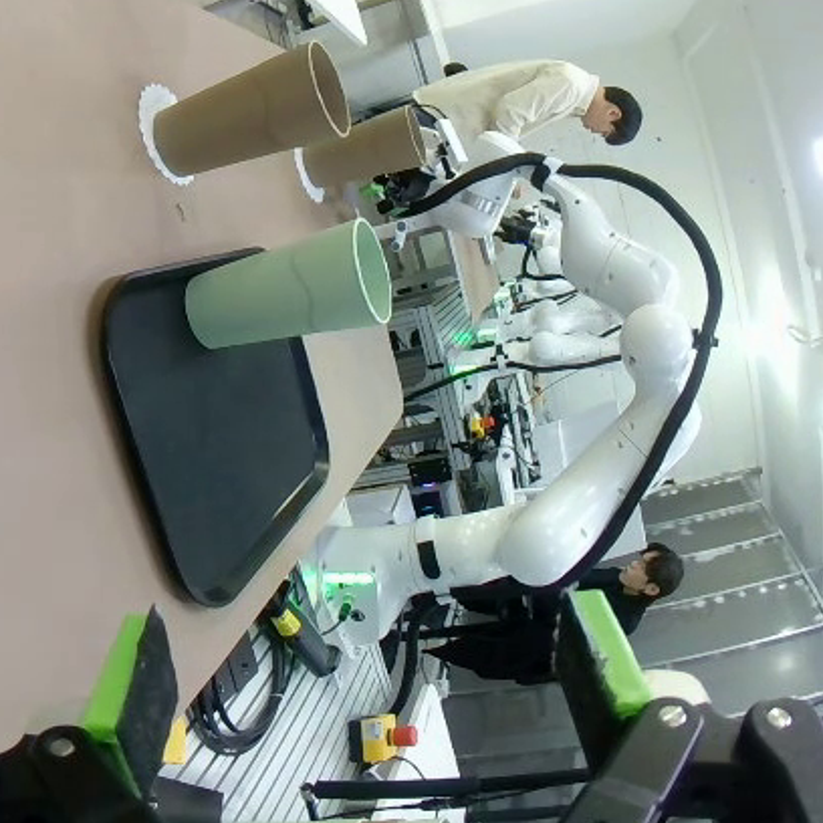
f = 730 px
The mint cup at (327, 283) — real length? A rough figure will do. roughly 173 mm
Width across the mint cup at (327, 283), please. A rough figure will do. roughly 68 mm
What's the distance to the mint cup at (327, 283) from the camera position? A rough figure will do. roughly 548 mm
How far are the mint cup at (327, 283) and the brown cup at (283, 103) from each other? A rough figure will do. roughly 150 mm
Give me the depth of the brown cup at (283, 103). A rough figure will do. roughly 559 mm
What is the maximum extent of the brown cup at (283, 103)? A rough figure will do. roughly 167 mm
